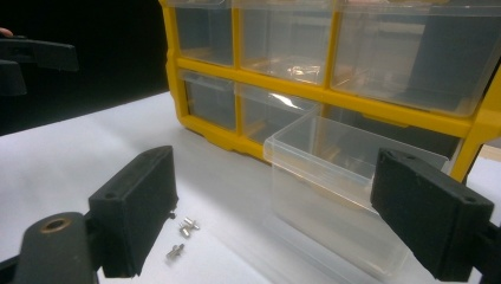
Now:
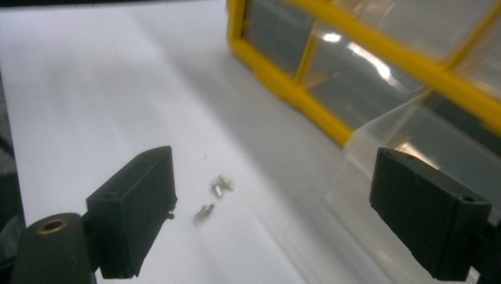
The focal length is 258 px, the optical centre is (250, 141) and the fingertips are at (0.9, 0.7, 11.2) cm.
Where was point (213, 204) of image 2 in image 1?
[182, 244]
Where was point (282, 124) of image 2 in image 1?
[236, 169]
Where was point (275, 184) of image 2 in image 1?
[236, 215]
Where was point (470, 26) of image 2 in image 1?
[326, 59]
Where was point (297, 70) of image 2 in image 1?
[235, 124]
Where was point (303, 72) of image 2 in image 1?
[240, 124]
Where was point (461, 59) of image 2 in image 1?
[329, 80]
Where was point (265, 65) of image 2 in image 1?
[212, 129]
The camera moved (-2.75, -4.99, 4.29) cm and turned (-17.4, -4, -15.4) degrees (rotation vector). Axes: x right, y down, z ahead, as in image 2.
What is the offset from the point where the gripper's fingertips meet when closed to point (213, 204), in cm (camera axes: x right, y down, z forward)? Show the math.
Same point in image 1: (182, 244)
Lens distortion: small
With the camera's turn undone = (182, 244) rotated by (17.4, 4, 15.4) degrees = (191, 143)
Parallax in y = 143 - 204 = -61 px
Pixels from centre = 143 - 141 = 2 px
Depth = (focal length * move down - pixels from centre * move ahead) / parallax = (258 * (-4.99) - 2 * 4.29) / (-61) = (-1287.42 - 8.58) / (-61) = -1296 / (-61) = 21.2 cm
Right of the camera = (x - centre x) * depth / focal length = (213 - 250) * 21.2 / 258 = -3.0 cm
Down from the camera = (y - centre y) * depth / focal length = (204 - 141) * 21.2 / 258 = 5.2 cm
From the fingertips = (right, down, depth) - fingertips = (-3.0, 5.2, 21.2) - (0.9, 0.7, 11.2) = (-3.9, 4.5, 10.0) cm
Between the fingers? no
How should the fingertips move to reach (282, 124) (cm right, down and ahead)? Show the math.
Same point in image 1: (236, 169)
Lens distortion: small
With the camera's turn undone = (236, 169) rotated by (17.4, 4, 15.4) degrees = (257, 88)
Parallax in y = 88 - 124 = -36 px
Pixels from centre = 88 - 141 = -53 px
Depth = (focal length * move down - pixels from centre * move ahead) / parallax = (258 * (-4.99) - (-53) * 4.29) / (-36) = (-1287.42 - (-227.37)) / (-36) = -1060.05 / (-36) = 29.4 cm
Right of the camera ~ 3.8 cm
Down from the camera ~ -1.9 cm
From the fingertips = (right, down, depth) - fingertips = (3.8, -1.9, 29.4) - (0.9, 0.7, 11.2) = (2.9, -2.6, 18.2) cm
Between the fingers? no
